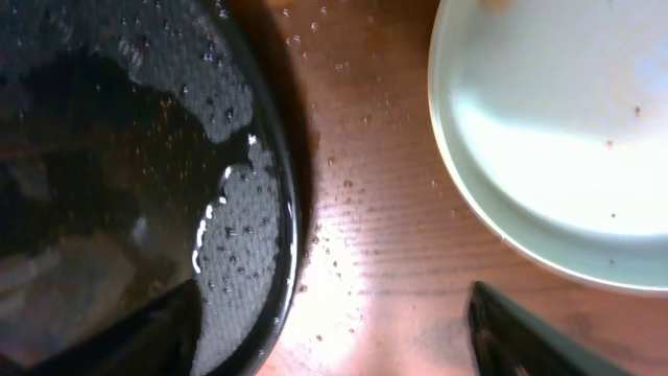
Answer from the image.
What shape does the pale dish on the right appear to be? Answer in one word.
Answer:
Round
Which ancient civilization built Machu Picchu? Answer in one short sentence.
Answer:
Machu Picchu was built by the Inca.
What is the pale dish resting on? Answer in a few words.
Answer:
A brown, wood-like surface
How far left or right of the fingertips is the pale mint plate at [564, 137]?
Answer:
right by 10.8cm
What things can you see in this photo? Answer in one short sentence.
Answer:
I can see a dark wet dish or pan, a pale dish, a brown surface with droplets on it, and two blurry dark gripper tips.
